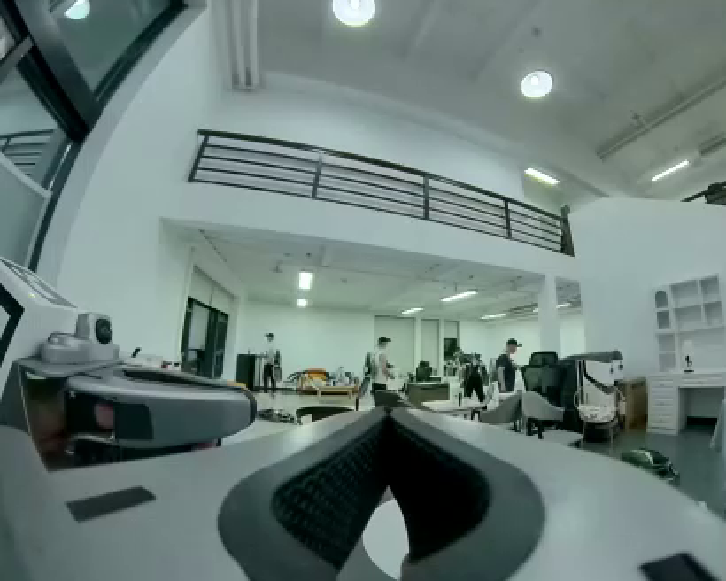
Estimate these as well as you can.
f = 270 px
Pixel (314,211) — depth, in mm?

That's 3156 mm.

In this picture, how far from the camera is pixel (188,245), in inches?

142.1 in from the camera.

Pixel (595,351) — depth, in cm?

Estimated at 360.6 cm.

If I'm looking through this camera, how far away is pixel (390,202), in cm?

That's 372.9 cm.

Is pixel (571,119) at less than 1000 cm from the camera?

Yes

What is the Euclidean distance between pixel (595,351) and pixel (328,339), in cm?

Best guess: 601.5 cm.

